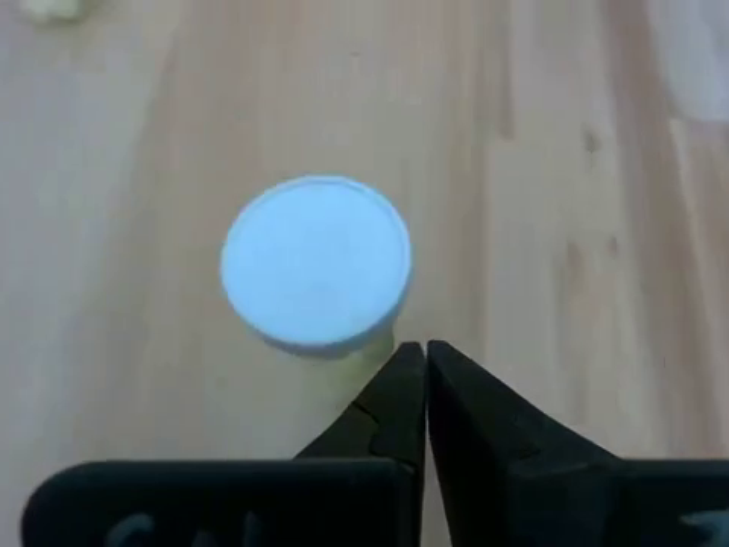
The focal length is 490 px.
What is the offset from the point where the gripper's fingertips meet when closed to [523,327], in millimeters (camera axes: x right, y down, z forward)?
(78, 11, 169)

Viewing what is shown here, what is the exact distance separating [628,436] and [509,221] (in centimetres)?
13.9

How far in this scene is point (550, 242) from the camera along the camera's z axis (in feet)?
0.98

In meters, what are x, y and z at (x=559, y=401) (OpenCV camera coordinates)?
(0.105, 0.069, 0.260)

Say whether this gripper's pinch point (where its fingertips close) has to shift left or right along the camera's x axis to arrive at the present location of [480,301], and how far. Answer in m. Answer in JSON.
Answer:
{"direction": "right", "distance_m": 0.055}

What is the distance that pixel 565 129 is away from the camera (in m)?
0.34

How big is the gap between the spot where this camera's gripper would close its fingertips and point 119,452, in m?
0.07

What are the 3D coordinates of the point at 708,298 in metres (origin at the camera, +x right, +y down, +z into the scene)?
(0.203, 0.015, 0.282)

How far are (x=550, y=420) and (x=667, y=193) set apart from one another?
308 millimetres

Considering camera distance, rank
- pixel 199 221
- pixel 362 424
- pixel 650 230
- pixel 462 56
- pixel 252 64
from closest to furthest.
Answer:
pixel 362 424 → pixel 199 221 → pixel 252 64 → pixel 650 230 → pixel 462 56

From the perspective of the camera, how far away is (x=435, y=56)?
36.8 centimetres

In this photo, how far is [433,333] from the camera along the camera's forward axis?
0.28 meters

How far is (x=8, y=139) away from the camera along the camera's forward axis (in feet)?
0.51

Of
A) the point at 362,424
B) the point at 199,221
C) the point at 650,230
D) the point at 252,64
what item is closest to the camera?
the point at 362,424

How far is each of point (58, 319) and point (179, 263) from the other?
0.110 ft

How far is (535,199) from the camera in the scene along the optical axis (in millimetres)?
313

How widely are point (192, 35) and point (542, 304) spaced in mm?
222

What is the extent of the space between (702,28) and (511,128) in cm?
19.0

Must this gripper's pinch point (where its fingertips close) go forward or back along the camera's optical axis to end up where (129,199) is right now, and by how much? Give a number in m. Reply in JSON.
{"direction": "forward", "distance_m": 0.036}

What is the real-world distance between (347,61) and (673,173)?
0.854 feet

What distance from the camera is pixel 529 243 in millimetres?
300

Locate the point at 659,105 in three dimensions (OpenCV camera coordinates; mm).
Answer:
(211, -120, 343)

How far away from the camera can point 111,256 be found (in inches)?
5.39

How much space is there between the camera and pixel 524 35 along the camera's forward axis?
37.5cm

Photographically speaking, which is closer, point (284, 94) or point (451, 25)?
point (284, 94)

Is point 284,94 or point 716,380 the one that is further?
point 716,380

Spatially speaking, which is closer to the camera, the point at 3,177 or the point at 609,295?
the point at 3,177
